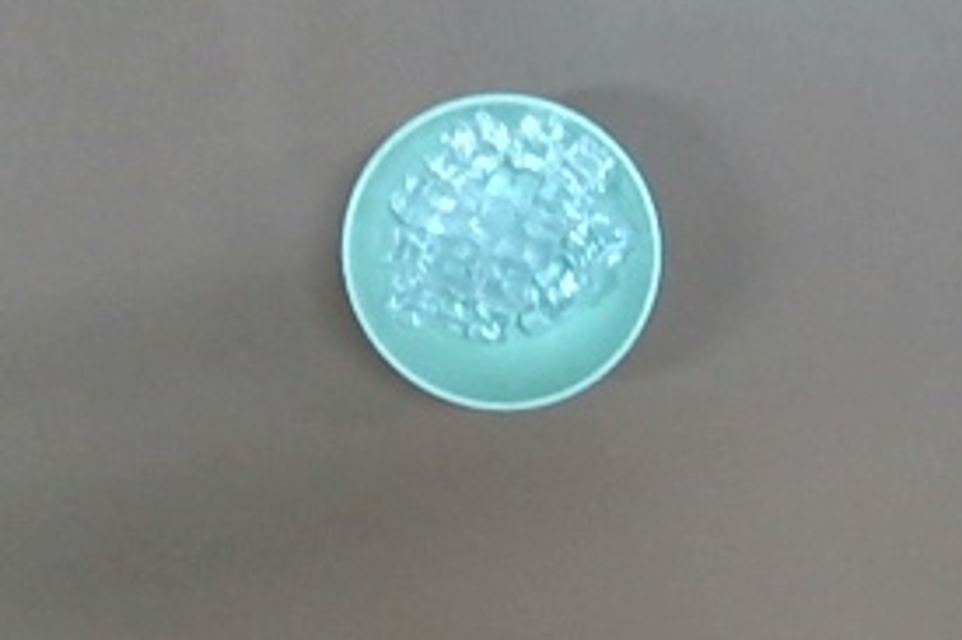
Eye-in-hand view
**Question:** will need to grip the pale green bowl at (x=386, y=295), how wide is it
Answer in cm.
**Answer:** Roughly 13.7 cm.

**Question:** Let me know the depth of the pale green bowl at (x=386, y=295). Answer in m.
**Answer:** I'd say 0.591 m.

